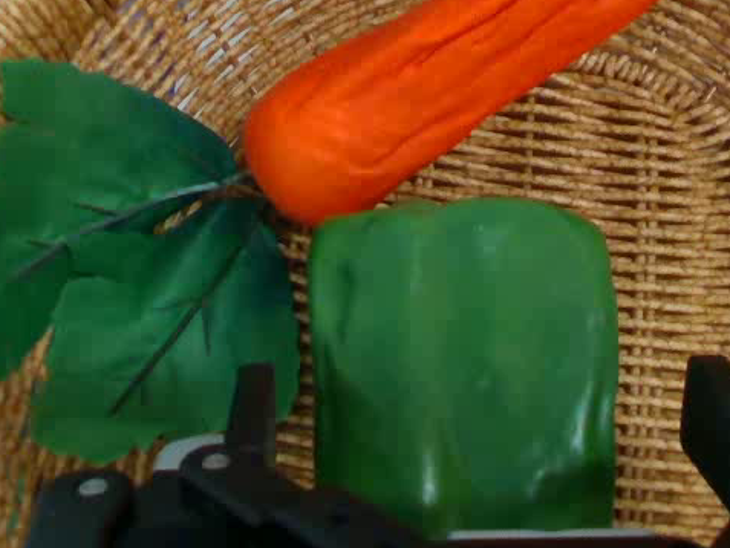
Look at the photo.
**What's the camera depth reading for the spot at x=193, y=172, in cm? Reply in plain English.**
Roughly 23.2 centimeters.

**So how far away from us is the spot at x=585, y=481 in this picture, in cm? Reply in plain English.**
17.6 centimeters from the camera.

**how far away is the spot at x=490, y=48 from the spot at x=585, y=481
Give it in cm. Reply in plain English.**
Around 9.7 centimeters.

